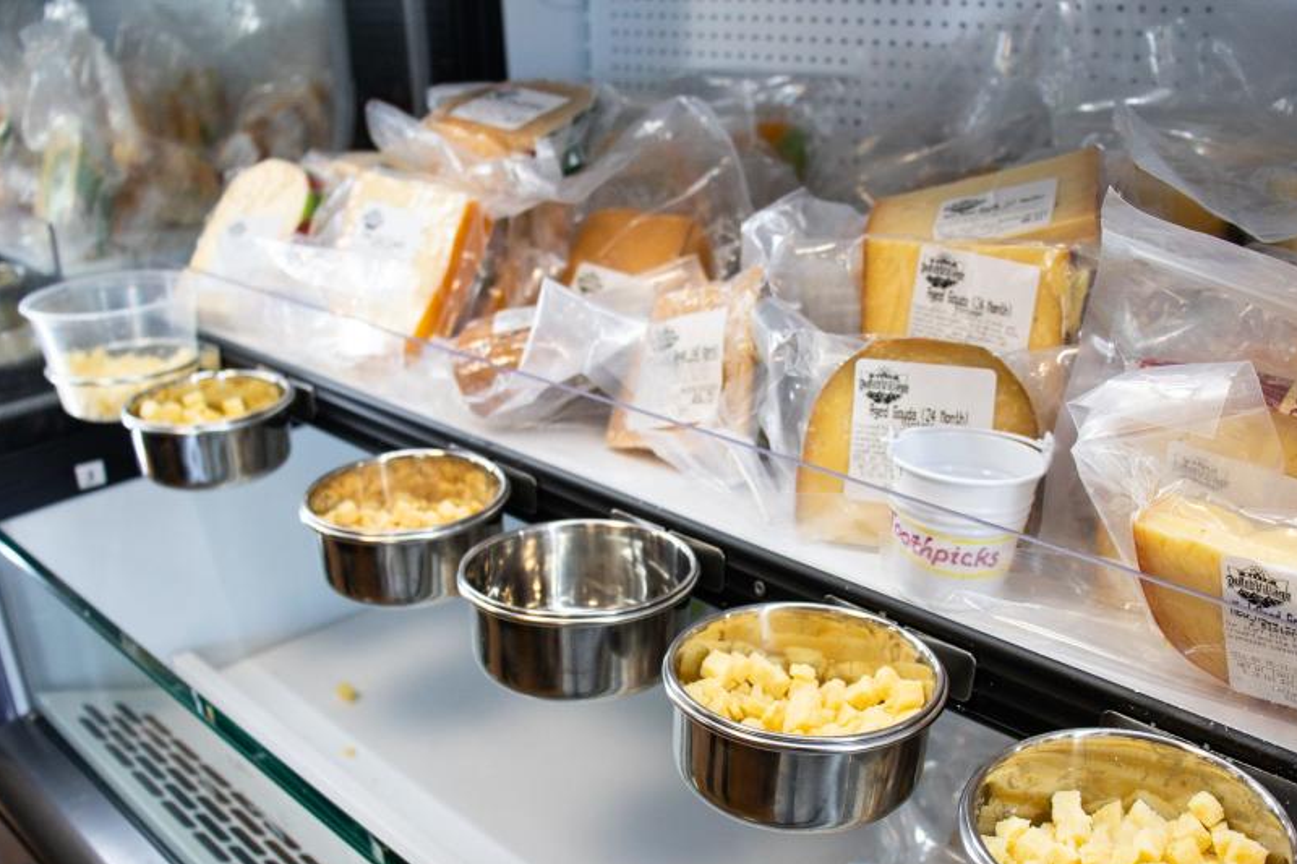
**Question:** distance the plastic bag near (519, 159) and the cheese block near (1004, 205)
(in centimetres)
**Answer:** approximately 34.2 cm

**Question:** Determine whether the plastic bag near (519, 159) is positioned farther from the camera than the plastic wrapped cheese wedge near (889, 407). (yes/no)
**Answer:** yes

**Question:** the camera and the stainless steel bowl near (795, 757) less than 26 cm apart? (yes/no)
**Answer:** no

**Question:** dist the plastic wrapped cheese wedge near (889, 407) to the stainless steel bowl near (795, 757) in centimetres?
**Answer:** approximately 20.4 cm

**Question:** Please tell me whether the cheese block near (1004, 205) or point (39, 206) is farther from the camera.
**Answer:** point (39, 206)

